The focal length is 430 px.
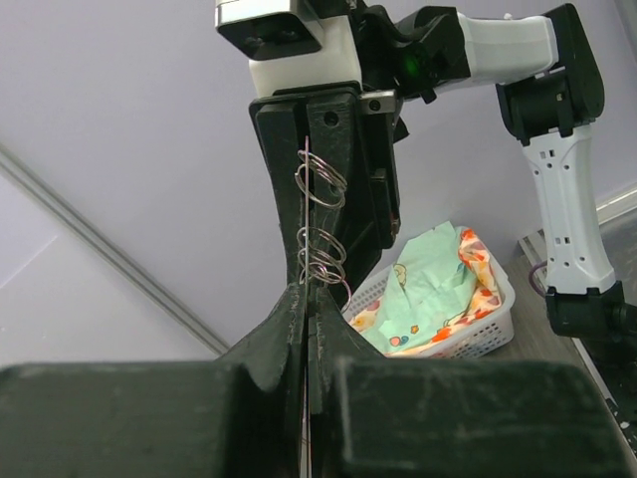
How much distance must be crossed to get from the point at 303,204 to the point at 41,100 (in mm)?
794

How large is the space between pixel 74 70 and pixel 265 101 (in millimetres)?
701

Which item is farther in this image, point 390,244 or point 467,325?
point 467,325

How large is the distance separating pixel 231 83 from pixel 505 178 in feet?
1.730

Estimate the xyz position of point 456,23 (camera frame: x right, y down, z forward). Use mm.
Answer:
(107, -167, 334)

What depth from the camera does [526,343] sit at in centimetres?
69.3

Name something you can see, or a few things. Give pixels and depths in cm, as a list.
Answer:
- basket [479,334]: 67.3 cm

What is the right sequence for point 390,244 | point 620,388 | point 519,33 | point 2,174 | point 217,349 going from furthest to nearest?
point 217,349, point 2,174, point 620,388, point 519,33, point 390,244

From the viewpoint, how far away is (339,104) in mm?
207

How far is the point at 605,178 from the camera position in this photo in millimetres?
784

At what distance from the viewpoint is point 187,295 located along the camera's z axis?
1012mm

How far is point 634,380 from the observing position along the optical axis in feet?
1.786

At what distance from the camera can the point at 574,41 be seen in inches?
17.48

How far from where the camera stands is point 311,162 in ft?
0.722

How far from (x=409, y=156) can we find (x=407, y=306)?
10.96 inches

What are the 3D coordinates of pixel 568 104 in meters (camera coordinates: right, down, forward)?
(0.267, -0.144, 0.460)

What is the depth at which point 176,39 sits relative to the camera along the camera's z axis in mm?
715

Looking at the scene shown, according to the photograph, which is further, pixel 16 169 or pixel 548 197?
pixel 16 169
